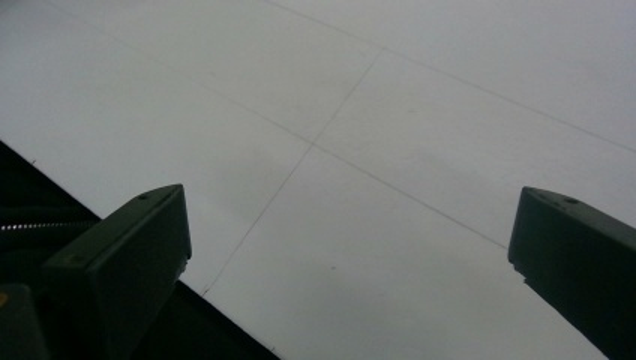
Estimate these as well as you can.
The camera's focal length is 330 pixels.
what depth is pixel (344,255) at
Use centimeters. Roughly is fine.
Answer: 18 centimeters
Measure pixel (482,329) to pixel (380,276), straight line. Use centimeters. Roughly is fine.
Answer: 5 centimeters
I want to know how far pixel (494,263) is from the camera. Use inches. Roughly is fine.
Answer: 7 inches
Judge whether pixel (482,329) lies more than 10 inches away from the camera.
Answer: nope
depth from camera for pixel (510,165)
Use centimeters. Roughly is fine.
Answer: 19 centimeters
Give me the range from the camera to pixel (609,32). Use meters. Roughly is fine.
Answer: 0.23 meters
